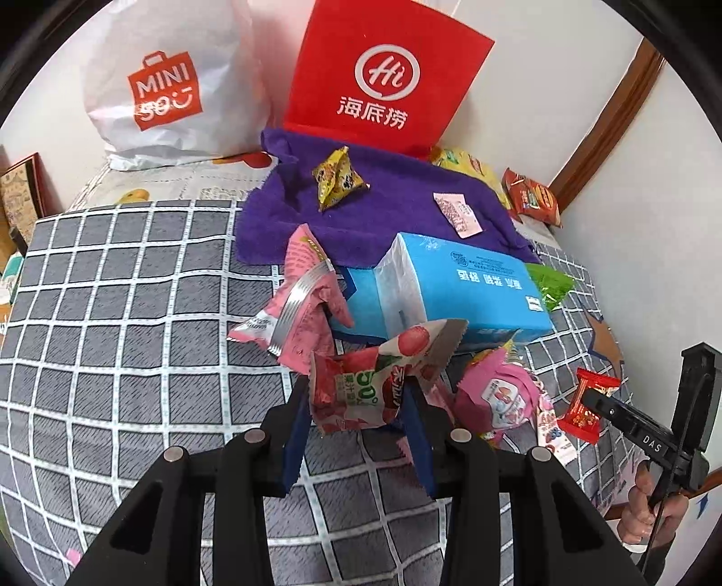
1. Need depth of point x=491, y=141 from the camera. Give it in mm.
roughly 456 millimeters
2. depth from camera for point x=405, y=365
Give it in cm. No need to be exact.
roughly 11 centimeters
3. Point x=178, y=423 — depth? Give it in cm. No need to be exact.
roughly 14 centimeters
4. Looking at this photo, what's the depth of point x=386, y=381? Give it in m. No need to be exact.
roughly 0.11 meters
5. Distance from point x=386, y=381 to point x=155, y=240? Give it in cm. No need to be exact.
roughly 23 centimeters
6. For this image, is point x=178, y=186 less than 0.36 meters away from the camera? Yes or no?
yes
